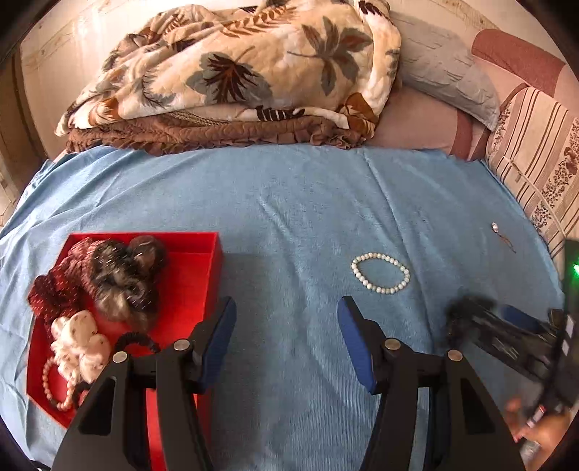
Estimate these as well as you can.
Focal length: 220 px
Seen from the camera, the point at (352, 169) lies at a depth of 13.8 in.
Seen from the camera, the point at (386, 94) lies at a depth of 12.1 in.
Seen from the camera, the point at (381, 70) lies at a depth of 10.8 in.
